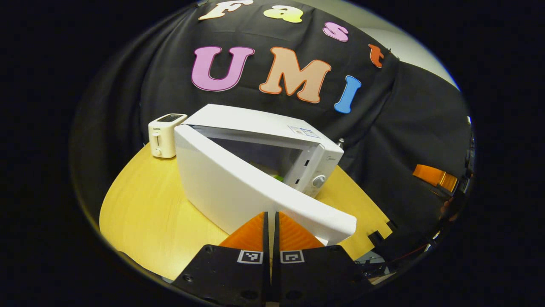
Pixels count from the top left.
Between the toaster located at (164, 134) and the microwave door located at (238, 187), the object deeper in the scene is the toaster.
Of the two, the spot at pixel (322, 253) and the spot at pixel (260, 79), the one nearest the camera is the spot at pixel (322, 253).
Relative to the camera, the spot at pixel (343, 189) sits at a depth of 56.0 centimeters.
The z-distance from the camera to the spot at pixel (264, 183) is 15.1 centimeters.
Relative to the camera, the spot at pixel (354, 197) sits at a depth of 51.6 centimeters.
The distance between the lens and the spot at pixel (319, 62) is 51.1 centimeters.
